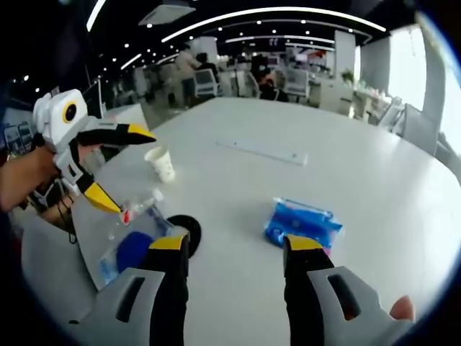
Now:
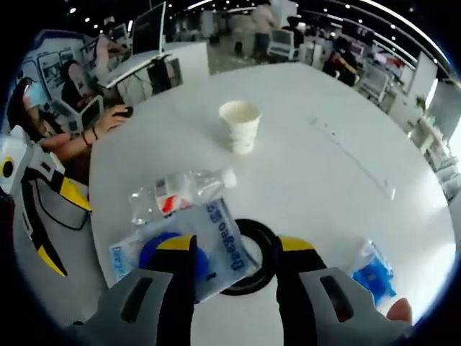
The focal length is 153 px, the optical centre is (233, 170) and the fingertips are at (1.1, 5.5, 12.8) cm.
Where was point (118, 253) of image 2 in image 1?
[104, 263]
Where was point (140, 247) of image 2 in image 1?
[115, 253]
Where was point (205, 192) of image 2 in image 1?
[145, 204]
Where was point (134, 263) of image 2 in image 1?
[115, 266]
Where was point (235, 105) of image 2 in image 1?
[154, 150]
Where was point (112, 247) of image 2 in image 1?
[100, 260]
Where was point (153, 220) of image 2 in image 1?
[119, 232]
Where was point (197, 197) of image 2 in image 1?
[141, 208]
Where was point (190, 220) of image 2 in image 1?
[140, 222]
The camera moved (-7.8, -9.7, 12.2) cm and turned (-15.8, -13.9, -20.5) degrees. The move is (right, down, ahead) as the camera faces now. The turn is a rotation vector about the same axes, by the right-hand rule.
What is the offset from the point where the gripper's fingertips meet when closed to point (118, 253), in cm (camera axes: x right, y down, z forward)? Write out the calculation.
In image 1: (104, 263)
Lens distortion: too large to triangulate
Depth by eye ≈ 16.1 cm
Right of the camera ≈ -17.9 cm
Down from the camera ≈ 13.0 cm
Offset = (right, down, depth) − fingertips = (-17.9, 13.0, 16.1) − (1.1, 5.5, 12.8) = (-19.0, 7.5, 3.3) cm
Between the fingers? no
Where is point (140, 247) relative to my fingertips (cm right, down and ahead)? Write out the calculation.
In image 1: (115, 253)
Lens distortion: large, but it mostly cancels out here
Without the rotation = (115, 253) rotated by (15.8, 13.9, 20.5) degrees = (161, 167)
Parallax in y = 167 − 247 = -80 px
Pixels from centre = 167 − 170 = -3 px
Depth = (focal length × move down − pixels from centre × move ahead) / parallax = (153 × (-9.7) − (-3) × 12.2) / (-80) = (-1484.1 − (-36.6)) / (-80) = -1447.5 / (-80) = 18.1 cm
Right of the camera ≈ -14.4 cm
Down from the camera ≈ 11.9 cm
Offset = (right, down, depth) − fingertips = (-14.4, 11.9, 18.1) − (1.1, 5.5, 12.8) = (-15.5, 6.4, 5.3) cm
Between the fingers? no
